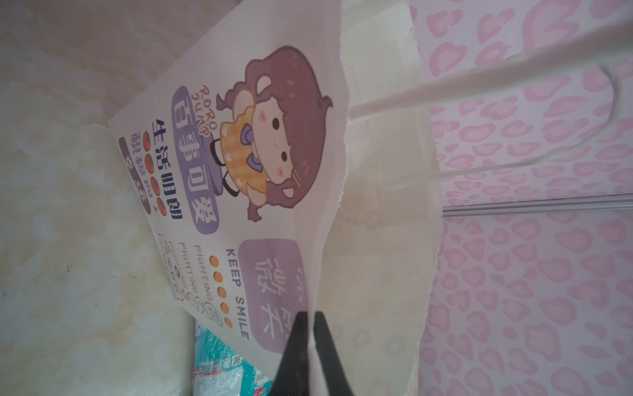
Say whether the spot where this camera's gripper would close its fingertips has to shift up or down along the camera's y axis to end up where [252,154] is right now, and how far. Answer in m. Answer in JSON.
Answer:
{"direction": "up", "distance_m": 0.071}

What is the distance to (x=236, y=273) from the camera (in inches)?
5.57

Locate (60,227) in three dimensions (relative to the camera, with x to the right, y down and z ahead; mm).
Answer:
(-236, 27, 210)

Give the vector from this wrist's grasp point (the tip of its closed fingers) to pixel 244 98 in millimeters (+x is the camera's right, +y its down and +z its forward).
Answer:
(-30, -96, 13)

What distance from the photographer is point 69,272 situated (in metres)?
0.211

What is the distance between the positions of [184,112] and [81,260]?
7.70 inches

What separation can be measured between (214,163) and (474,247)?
0.990m

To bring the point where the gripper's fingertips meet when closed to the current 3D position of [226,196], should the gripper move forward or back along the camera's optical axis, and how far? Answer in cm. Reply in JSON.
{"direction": "forward", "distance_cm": 3.6}

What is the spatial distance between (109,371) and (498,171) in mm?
912

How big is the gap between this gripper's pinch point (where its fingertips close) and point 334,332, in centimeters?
8.5

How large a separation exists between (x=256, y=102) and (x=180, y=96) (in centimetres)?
7.2

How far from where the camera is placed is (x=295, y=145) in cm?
9.2

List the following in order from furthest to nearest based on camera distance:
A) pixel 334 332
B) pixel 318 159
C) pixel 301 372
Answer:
1. pixel 334 332
2. pixel 318 159
3. pixel 301 372

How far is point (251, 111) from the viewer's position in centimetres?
10.5

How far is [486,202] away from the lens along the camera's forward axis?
2.665 feet

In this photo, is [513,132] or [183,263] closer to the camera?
[183,263]

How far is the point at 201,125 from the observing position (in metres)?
0.133

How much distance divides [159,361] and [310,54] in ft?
1.089

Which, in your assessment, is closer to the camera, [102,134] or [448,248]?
[102,134]

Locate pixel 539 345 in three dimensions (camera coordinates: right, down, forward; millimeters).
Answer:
(668, 398, 638)

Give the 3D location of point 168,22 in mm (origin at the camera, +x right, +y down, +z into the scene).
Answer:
(-187, -219, 296)

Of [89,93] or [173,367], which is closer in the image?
[89,93]

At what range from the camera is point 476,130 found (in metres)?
0.546

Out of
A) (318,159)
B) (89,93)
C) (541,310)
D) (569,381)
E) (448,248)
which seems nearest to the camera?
(318,159)

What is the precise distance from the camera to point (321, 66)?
0.259 ft

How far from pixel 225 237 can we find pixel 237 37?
0.338ft

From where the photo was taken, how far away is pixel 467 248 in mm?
839
